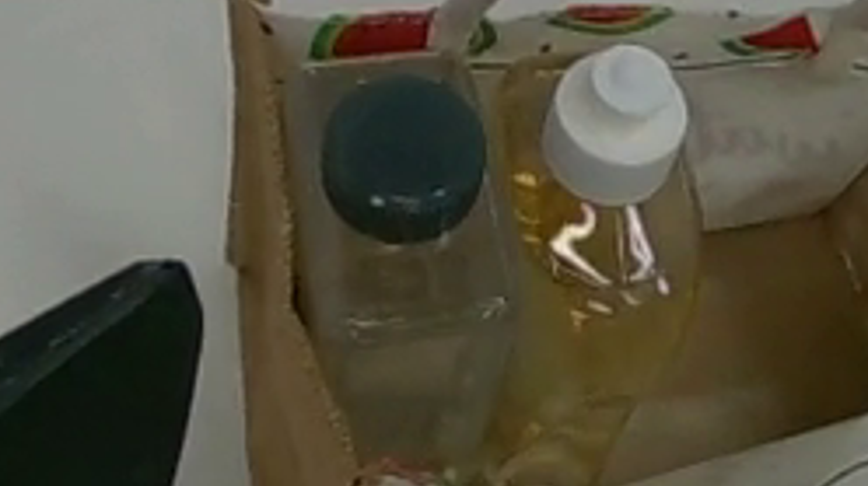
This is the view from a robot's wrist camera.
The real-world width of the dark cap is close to 0.03 meters.
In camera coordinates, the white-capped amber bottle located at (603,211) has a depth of 0.31 meters.
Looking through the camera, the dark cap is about 0.30 meters away.
